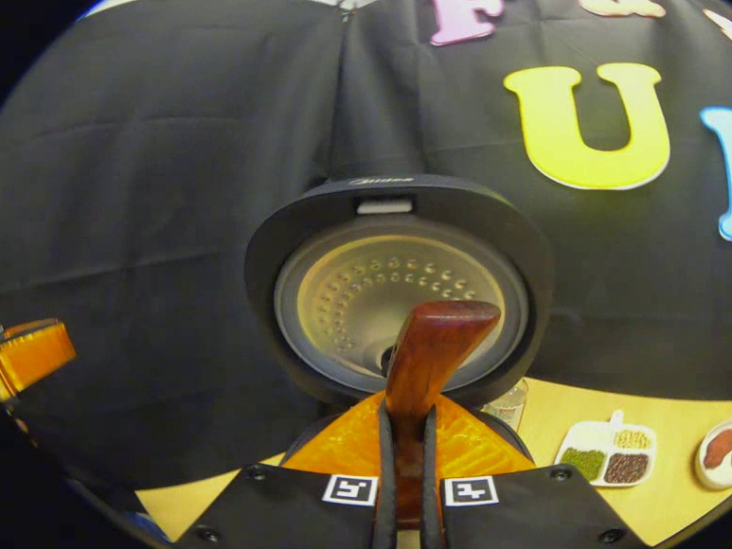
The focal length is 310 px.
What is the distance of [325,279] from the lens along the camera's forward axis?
0.198 m

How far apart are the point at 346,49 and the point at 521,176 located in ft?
2.641

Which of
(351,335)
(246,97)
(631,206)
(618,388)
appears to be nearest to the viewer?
(351,335)

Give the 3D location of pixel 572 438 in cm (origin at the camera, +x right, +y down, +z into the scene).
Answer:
(32.0, 31.5, 33.4)

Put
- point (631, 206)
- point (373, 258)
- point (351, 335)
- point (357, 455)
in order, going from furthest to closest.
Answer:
point (631, 206) > point (351, 335) > point (373, 258) > point (357, 455)

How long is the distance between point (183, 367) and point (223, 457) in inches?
13.95

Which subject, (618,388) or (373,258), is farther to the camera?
(618,388)

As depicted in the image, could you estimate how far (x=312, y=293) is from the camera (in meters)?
0.208

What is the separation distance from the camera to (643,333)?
0.409m

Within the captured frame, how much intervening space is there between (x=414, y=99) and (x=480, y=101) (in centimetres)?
18.9

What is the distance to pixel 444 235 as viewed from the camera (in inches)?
6.34

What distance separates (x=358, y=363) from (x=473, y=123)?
2.041 feet

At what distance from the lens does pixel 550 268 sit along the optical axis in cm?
16.0

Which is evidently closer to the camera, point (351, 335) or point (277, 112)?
point (351, 335)

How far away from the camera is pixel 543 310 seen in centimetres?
17.1

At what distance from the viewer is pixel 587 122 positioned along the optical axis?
40.7 centimetres

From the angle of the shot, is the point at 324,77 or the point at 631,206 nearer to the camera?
the point at 631,206

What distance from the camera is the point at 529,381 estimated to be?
54.8 centimetres

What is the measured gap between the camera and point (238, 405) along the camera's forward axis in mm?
717

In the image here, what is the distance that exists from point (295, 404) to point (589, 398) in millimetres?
782

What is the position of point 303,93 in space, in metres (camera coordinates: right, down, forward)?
(-0.224, -0.640, 0.776)

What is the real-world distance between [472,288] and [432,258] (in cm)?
3.7

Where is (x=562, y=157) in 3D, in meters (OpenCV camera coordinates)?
(0.379, -0.265, 0.460)
